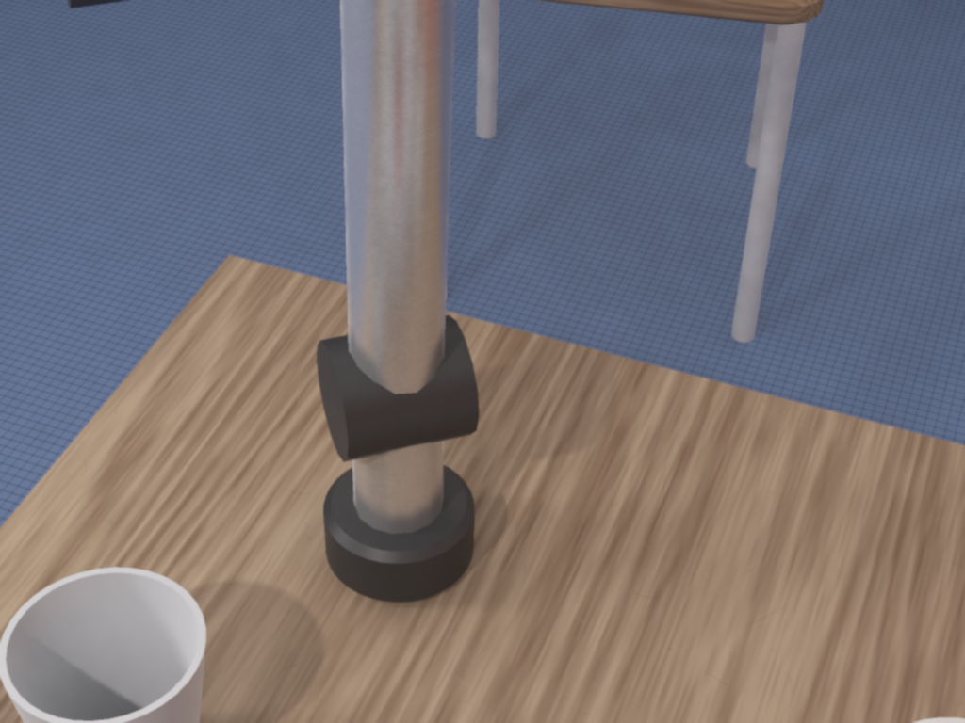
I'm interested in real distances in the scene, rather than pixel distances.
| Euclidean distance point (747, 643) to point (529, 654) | 10.3 cm. |
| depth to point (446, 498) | 79.3 cm. |
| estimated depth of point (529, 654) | 76.6 cm. |
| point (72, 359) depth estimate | 195.2 cm. |
